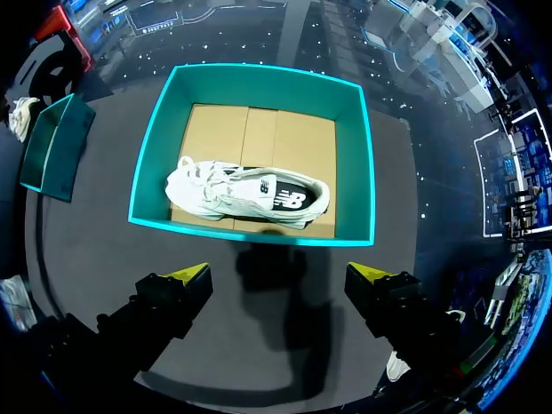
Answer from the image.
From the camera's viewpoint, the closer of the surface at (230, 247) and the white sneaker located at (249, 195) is the white sneaker located at (249, 195).
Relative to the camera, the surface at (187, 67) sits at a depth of 10.0 in.
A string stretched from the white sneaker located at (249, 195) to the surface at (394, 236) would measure 14.9 in.
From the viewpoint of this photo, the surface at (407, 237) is 16.4 in away.
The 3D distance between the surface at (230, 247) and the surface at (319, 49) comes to 26.0 in.
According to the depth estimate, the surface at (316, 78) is 11.1 in from the camera.
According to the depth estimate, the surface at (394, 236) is 16.2 in from the camera.
